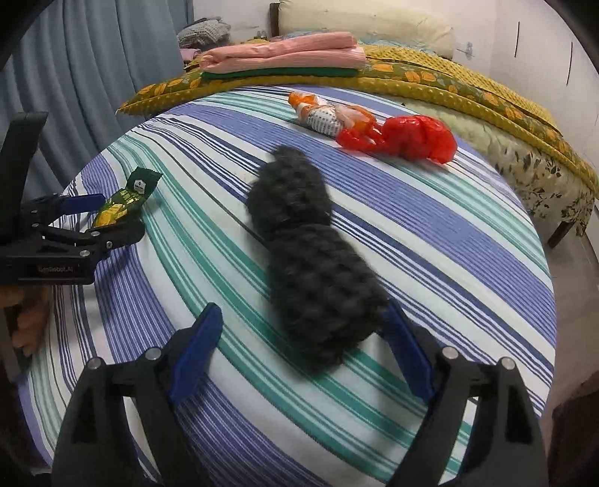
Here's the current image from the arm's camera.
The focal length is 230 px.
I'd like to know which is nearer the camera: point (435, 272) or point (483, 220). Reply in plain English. Of point (483, 220) and point (435, 272), the one nearer the lens is point (435, 272).
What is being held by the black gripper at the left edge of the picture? A small green and yellow packet
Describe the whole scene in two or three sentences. A dark, bumpy-textured object sits in the middle of a white, blue and green cloth, with the jaws of a black gripper open on either side of it. Another black gripper at the left holds a small packet, and some crumpled red and orange plastic lies farther back. Folded pink fabric and yellow patterned bedding are in the background, beside a grey-blue curtain.
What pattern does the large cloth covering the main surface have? Stripes
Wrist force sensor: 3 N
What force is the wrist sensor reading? The wrist force sensor reads 3 N.
